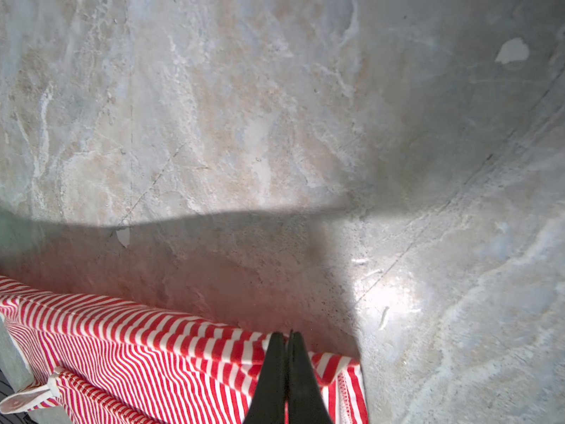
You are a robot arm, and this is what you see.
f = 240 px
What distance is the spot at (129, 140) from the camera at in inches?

approximately 6.2 inches

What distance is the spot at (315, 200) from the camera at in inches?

approximately 4.8 inches

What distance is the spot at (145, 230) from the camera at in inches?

approximately 7.2 inches

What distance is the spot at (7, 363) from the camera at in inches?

approximately 18.0 inches

